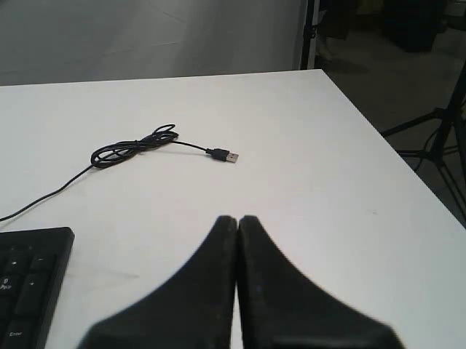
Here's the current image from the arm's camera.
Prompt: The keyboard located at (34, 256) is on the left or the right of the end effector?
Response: The lateral correction needed for the keyboard located at (34, 256) is to the left.

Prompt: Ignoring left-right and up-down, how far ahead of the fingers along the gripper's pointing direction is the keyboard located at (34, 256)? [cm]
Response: Only counting the approach direction, the keyboard located at (34, 256) is forward of the fingertip plane by 15.7 centimeters.

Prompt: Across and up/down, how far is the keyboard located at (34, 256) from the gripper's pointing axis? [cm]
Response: Aligning the claw with the keyboard located at (34, 256) in gripper coordinates takes 16.6 centimeters left and 10.8 centimeters down.

